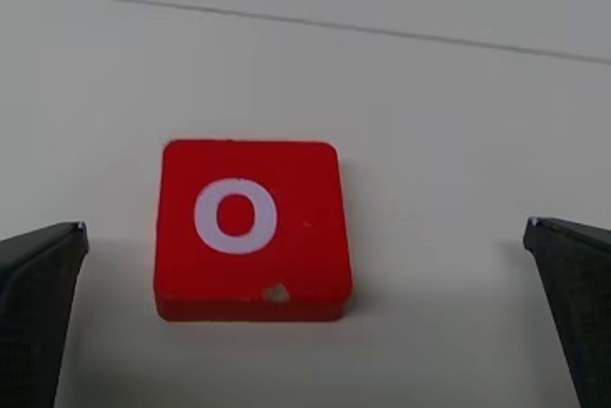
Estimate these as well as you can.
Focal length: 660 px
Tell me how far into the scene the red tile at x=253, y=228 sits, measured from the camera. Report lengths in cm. 10.8 cm
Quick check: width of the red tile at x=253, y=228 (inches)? 1.2 in
